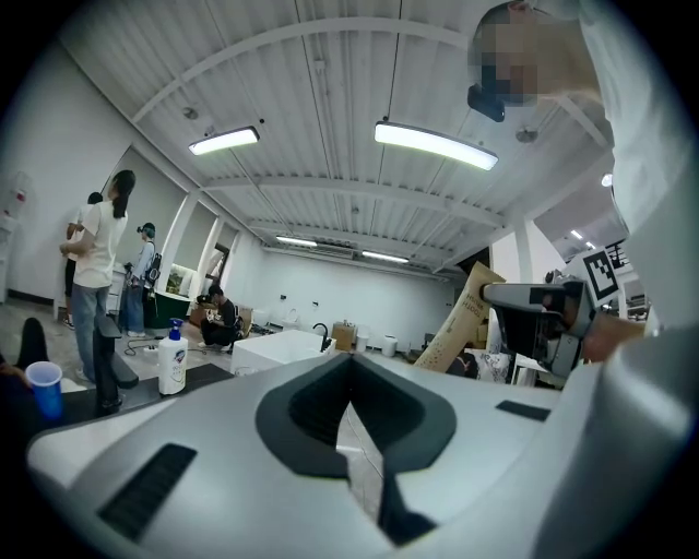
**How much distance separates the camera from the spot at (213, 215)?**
~318 centimeters.

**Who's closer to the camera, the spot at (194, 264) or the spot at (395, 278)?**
The spot at (194, 264).

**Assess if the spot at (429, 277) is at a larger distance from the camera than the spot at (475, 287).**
Yes.

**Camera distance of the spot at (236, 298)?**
~418 centimeters.

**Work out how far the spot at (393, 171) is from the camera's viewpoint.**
~195 centimeters.

